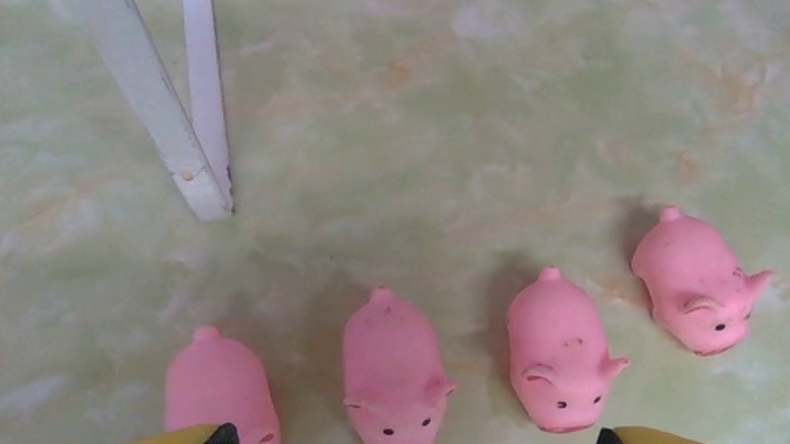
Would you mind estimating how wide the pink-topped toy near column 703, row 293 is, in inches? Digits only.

1.7

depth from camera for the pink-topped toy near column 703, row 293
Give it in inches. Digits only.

7.5

